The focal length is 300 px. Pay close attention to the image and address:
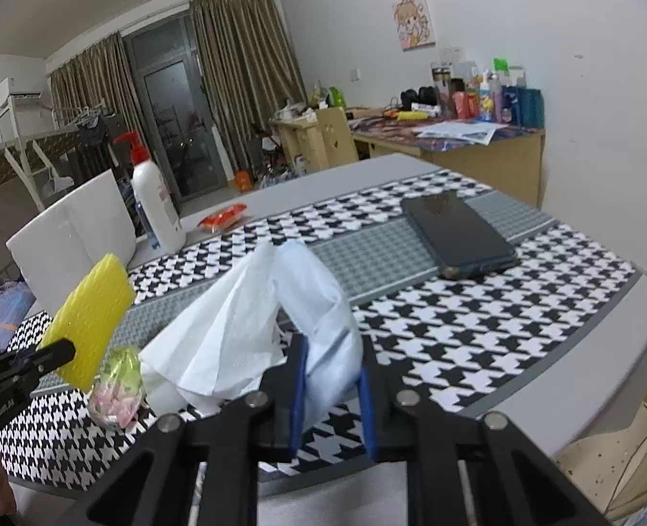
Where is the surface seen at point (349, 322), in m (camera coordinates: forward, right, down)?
(0.104, 0.009, 0.021)

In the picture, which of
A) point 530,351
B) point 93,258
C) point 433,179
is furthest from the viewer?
point 433,179

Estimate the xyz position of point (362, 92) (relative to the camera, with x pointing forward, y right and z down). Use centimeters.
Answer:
(195.2, 28.7, -130.2)

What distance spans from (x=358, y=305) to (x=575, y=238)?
0.255 meters

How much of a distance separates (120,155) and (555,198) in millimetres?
3915

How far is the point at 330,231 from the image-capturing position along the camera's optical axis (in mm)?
352

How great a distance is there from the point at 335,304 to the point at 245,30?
4.075 m

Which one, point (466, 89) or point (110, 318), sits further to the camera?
point (466, 89)

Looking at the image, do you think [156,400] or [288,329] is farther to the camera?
[288,329]

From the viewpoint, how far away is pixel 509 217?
295mm

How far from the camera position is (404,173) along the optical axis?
0.483 metres

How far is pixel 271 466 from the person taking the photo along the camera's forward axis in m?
0.133

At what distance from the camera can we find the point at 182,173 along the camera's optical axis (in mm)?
3561

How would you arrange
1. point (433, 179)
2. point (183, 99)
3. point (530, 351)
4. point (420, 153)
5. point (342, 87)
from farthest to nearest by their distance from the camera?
point (183, 99), point (342, 87), point (420, 153), point (433, 179), point (530, 351)

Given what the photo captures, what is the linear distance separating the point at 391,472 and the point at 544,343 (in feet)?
0.433

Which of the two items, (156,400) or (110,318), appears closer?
(156,400)

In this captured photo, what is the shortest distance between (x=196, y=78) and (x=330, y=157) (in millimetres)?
3055

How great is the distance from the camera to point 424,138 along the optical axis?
0.700m

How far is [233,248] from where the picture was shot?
373 mm

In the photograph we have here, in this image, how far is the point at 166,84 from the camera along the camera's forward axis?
9.591 feet

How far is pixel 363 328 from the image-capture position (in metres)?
0.210

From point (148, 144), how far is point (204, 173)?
0.925 m

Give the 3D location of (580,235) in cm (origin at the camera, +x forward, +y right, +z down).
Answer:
(23.2, 28.7, -3.3)
